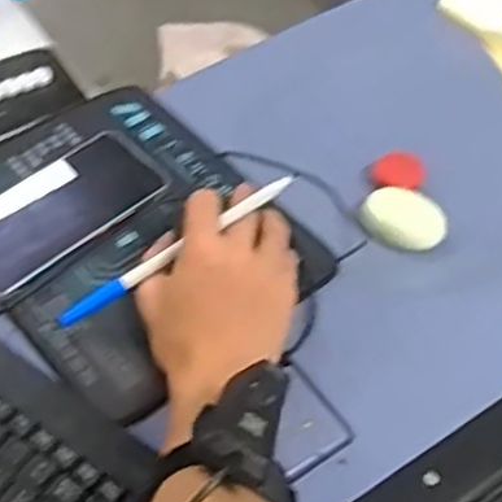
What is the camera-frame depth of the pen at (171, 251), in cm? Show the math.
Opposite edges: (59, 325), (294, 178)
Actual span across the line of sight ≈ 17.7 cm
Span in pixels = √((294 − 59)² + (325 − 178)²) = 277 px
Focal length ≈ 830 px
Distance = focal length × actual span / span in pixels = 830 × 17.7 / 277 = 53.0 cm
